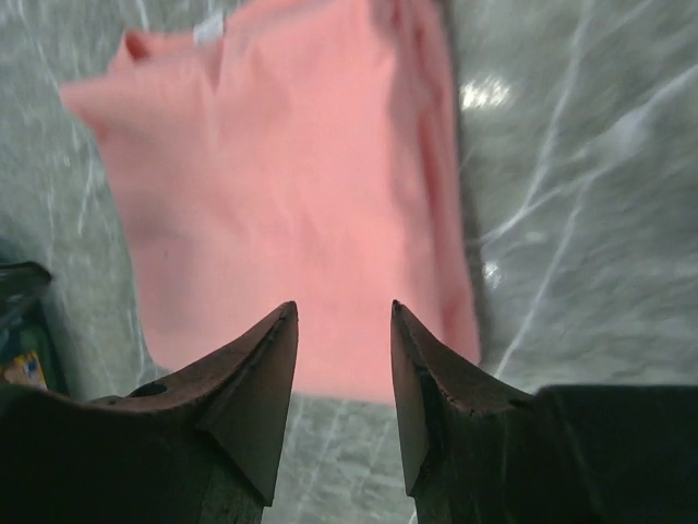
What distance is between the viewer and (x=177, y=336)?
12.39 inches

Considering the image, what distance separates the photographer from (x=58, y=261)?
16.93 inches

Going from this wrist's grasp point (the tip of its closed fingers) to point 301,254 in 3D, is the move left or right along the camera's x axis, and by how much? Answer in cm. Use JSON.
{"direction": "left", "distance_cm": 2.6}

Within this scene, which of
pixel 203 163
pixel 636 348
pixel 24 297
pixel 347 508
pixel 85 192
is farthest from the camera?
pixel 85 192

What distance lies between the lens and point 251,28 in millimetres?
207

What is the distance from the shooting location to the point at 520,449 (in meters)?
0.04

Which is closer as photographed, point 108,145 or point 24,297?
point 24,297

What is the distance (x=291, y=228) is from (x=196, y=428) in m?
0.19

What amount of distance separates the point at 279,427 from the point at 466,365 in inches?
2.35

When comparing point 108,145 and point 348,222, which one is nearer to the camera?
point 348,222

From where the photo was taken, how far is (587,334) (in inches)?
7.78

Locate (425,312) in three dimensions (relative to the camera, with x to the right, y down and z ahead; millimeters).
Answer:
(33, 26, 212)

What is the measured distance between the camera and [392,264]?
8.33 inches

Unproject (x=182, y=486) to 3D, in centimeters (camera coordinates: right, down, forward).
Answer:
(-2.5, 3.3, 6.1)

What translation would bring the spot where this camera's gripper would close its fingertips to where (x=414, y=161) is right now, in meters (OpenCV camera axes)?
(0.031, -0.062, 0.042)

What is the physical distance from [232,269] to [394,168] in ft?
0.44

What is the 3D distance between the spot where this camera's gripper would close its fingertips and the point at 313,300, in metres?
0.10

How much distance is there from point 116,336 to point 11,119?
22.1 centimetres

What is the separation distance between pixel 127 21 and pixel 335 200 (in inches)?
7.80

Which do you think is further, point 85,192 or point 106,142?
point 85,192

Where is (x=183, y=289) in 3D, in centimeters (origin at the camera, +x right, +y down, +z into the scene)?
(-12.4, 2.1, 30.3)

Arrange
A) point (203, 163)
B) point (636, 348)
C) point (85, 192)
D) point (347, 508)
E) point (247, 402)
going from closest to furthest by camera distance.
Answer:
point (247, 402), point (636, 348), point (203, 163), point (347, 508), point (85, 192)

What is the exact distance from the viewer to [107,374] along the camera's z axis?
0.45 metres

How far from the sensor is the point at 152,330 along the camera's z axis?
12.69 inches

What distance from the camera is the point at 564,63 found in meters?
0.17

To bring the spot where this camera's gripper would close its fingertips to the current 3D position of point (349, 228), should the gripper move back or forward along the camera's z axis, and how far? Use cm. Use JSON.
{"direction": "forward", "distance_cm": 7.0}
